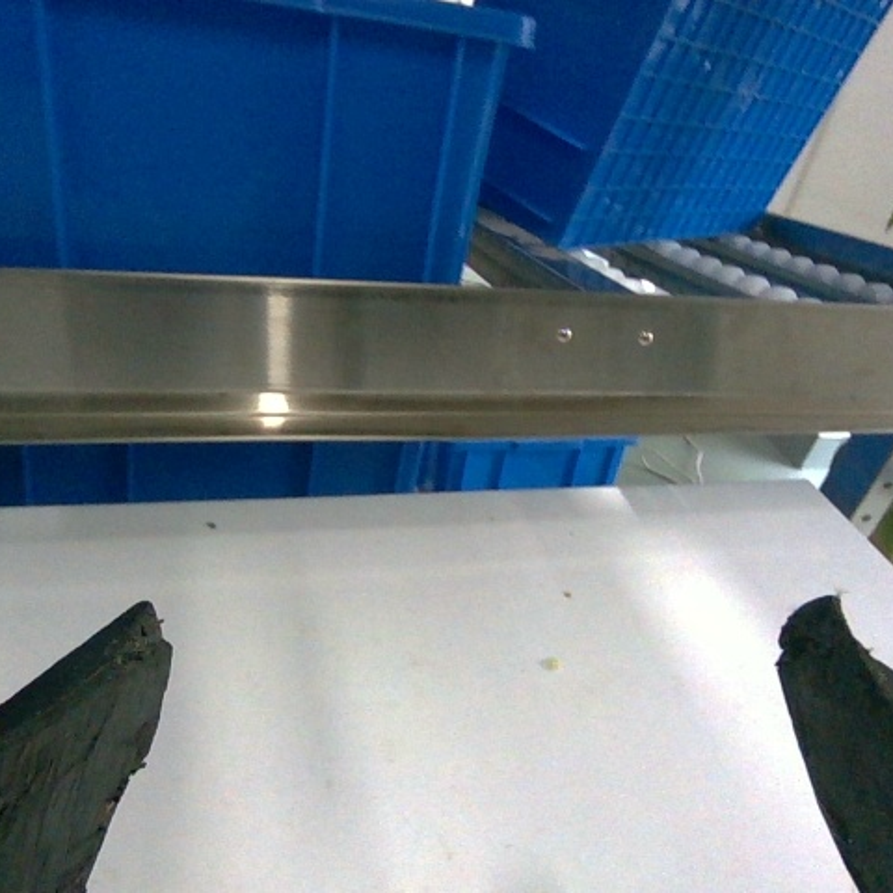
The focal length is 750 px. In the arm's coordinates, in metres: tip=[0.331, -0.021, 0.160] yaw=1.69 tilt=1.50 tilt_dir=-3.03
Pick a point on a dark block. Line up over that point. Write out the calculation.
Dark block: pixel (8, 810)
Spot straight below the gripper: below the picture
Offset right in the picture ~ -0.045 m
Offset up in the picture ~ -0.035 m (measured in the arm's xy plane; from this camera angle, the point appears above the landing spot)
Picture right, in the arm's axes = (cos(yaw), sin(yaw)) = (cos(1.69), sin(1.69)) = (-0.119, 0.993)
Picture up, in the arm's axes = (-sin(yaw), cos(yaw)) = (-0.993, -0.119)
Move = offset right * picture right + offset up * picture up = -0.045 * (-0.119, 0.993) + (-0.035) * (-0.993, -0.119) = (0.040, -0.041) m
Goal = tip + move = (0.331, -0.021) + (0.040, -0.041) = (0.371, -0.062) m
Length of the move = sqrt(0.040**2 + (-0.041)**2) = 0.057 m
Lined up before moving (within 0.02 m)? 0.057 >= 0.02, so no
